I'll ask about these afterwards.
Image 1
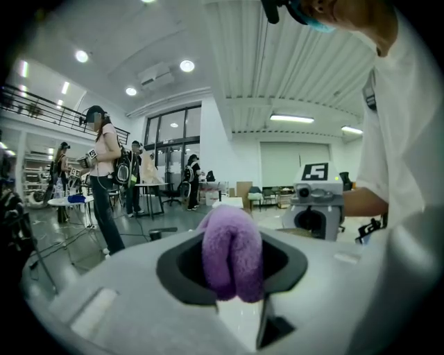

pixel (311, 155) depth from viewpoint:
3.9 m
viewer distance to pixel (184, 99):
4.2 m
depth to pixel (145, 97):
3.9 m
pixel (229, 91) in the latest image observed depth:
1.8 m
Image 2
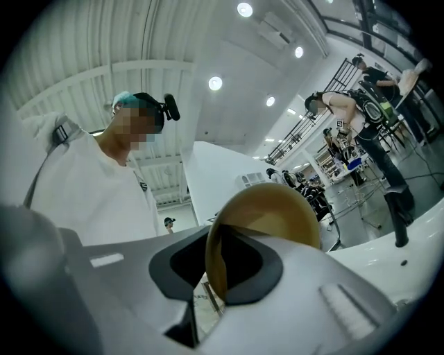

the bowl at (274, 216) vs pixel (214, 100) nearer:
the bowl at (274, 216)
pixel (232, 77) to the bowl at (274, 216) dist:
5.3 m
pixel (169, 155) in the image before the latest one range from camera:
4.6 m
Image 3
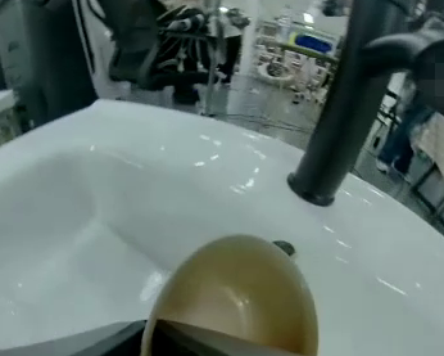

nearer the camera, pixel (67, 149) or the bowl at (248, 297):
the bowl at (248, 297)
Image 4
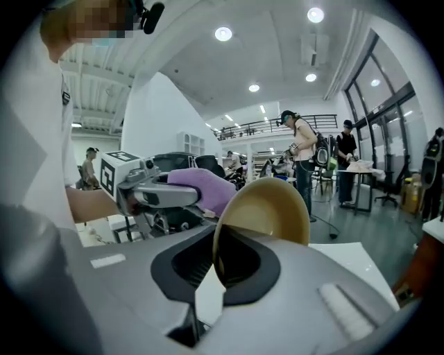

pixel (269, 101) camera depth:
5.1 m
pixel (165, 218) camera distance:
0.8 m
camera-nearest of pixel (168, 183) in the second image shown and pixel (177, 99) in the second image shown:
pixel (177, 99) in the second image shown
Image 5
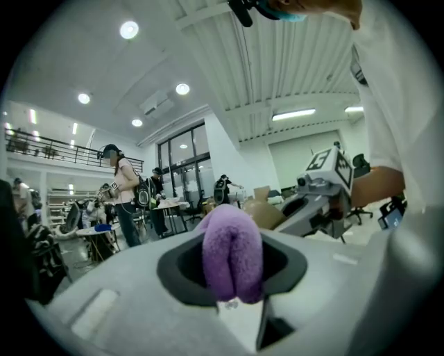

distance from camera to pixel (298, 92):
1.8 m
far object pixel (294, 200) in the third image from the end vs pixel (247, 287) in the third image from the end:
pixel (294, 200) in the third image from the end
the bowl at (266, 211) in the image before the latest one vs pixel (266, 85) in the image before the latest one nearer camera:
the bowl at (266, 211) in the image before the latest one
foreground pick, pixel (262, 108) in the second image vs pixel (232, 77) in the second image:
pixel (232, 77) in the second image
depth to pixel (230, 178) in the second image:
3.1 m
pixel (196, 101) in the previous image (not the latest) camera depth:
5.7 m
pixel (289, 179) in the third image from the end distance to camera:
0.2 m
